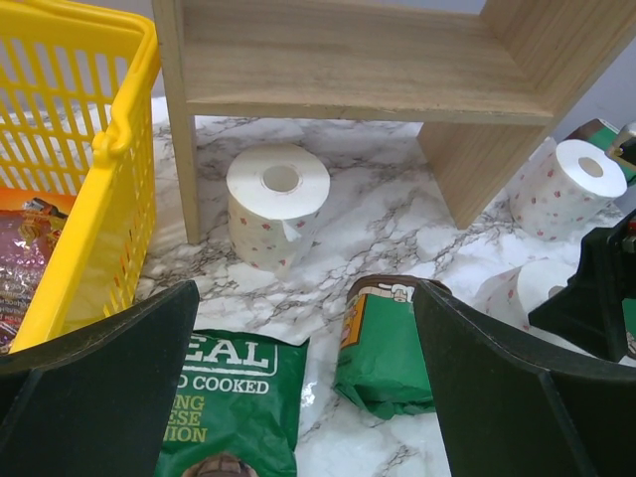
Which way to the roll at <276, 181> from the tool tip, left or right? Left
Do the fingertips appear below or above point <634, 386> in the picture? Above
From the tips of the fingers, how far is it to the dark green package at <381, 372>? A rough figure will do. Approx. 22 centimetres
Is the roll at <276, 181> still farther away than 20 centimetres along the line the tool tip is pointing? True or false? True
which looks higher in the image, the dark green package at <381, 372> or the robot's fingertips The robot's fingertips
